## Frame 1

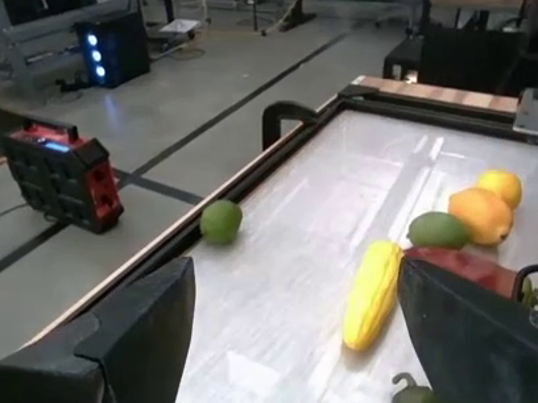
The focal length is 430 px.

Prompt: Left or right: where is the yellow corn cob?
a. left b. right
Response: b

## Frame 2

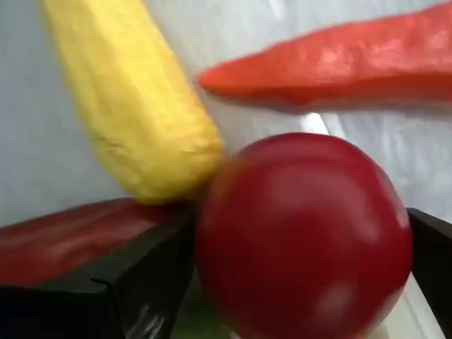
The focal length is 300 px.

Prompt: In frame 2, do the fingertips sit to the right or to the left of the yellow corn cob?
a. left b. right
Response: b

